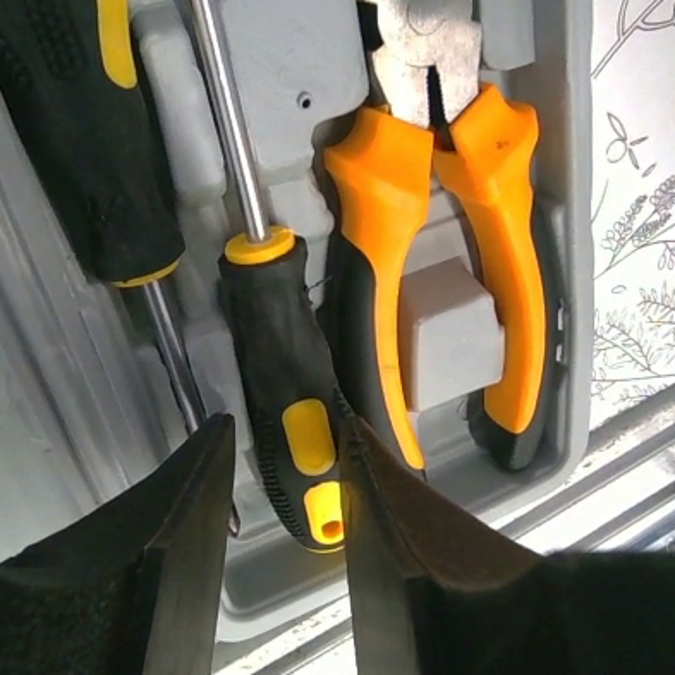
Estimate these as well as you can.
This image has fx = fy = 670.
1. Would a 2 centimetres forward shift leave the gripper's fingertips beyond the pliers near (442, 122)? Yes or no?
No.
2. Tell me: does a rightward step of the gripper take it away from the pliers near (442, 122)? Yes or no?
No.
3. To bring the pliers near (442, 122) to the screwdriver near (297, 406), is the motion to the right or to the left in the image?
Left.
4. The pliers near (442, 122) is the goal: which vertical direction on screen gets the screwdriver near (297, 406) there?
Up.
